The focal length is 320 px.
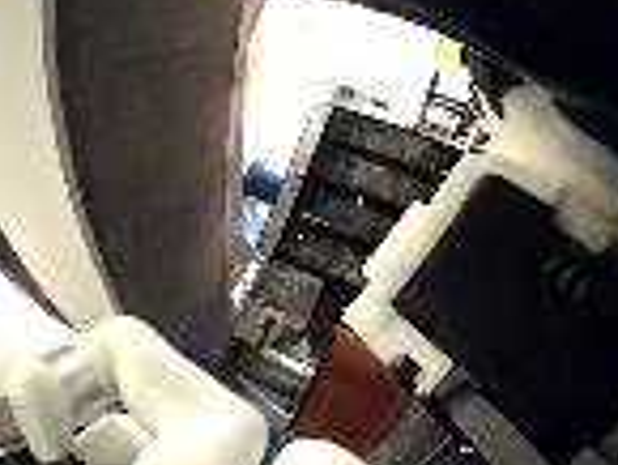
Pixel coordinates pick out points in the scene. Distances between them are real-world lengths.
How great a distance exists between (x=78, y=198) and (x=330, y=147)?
270.5 cm

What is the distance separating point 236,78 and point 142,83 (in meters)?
1.096

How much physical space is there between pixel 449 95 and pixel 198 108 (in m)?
3.041

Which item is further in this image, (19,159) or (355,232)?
(355,232)

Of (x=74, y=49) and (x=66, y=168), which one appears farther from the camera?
(x=66, y=168)

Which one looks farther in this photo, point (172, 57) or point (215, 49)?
point (215, 49)

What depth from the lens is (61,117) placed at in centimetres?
126.5

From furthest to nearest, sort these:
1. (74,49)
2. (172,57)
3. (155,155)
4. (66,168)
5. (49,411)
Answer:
(155,155) > (172,57) > (66,168) > (74,49) > (49,411)

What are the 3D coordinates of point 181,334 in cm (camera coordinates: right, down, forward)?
(-152.4, 119.1, 354.7)

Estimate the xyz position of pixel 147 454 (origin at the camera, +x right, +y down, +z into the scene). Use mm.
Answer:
(-127, 173, 197)

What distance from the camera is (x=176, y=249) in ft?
9.265

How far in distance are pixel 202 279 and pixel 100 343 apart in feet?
11.214

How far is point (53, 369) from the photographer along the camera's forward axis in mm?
247

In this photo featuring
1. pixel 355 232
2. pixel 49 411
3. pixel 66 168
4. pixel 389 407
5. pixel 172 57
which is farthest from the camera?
pixel 355 232

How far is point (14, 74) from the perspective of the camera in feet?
3.567

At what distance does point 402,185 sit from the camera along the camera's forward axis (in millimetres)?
3637

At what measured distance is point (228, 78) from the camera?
2.532 m

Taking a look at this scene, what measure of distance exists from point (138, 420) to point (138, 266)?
2.393m

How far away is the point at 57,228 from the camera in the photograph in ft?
5.796

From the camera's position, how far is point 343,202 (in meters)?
3.667

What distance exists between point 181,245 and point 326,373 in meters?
1.730

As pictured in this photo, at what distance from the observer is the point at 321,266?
3.676 meters

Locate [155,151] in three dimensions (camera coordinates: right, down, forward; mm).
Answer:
(-1011, -588, 2070)
